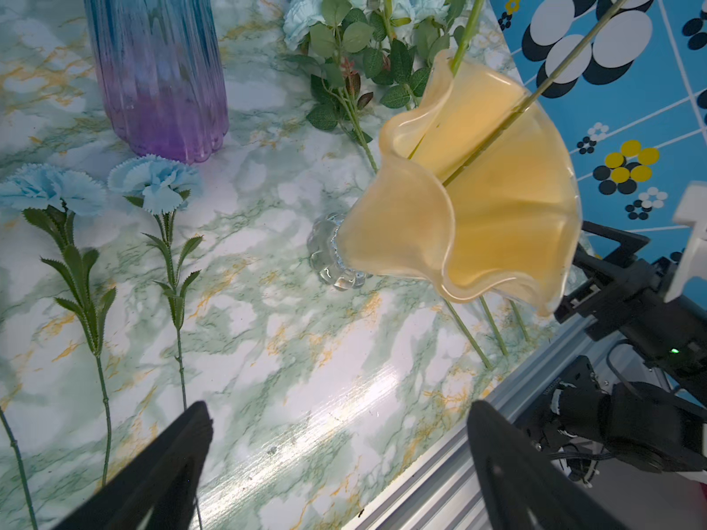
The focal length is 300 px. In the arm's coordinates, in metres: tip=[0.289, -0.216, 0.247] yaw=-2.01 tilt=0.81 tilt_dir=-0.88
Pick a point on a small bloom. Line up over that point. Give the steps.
Small bloom: pixel (150, 177)
Going straight down, the gripper lands at: (240, 357)
Offset right in the picture ≈ -0.092 m
Offset up in the picture ≈ 0.144 m
Picture right, in the arm's axes = (cos(yaw), sin(yaw)) = (cos(-2.01), sin(-2.01)) = (-0.425, -0.905)
Picture up, in the arm's axes = (-sin(yaw), cos(yaw)) = (0.905, -0.425)
Move = offset right × picture right + offset up × picture up = -0.092 × (-0.425, -0.905) + 0.144 × (0.905, -0.425) = (0.169, 0.022) m
Goal = tip + move = (0.289, -0.216) + (0.169, 0.022) = (0.458, -0.194) m
Length of the move = √(0.169² + 0.022²) = 0.170 m
Lined up already (within 0.02 m)? 0.170 ≥ 0.02, so no
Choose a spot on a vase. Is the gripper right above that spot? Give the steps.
Vase: pixel (153, 41)
Going straight down, the gripper lands at: (240, 357)
Offset right in the picture ≈ -0.090 m
Offset up in the picture ≈ 0.211 m
Picture right, in the arm's axes = (cos(yaw), sin(yaw)) = (cos(-2.01), sin(-2.01)) = (-0.425, -0.905)
Picture up, in the arm's axes = (-sin(yaw), cos(yaw)) = (0.905, -0.425)
Move = offset right × picture right + offset up × picture up = -0.090 × (-0.425, -0.905) + 0.211 × (0.905, -0.425) = (0.229, -0.008) m
Goal = tip + move = (0.289, -0.216) + (0.229, -0.008) = (0.518, -0.224) m
Length of the move = √(0.229² + (-0.008)²) = 0.229 m
Lined up (within 0.02 m)? 0.229 ≥ 0.02, so no
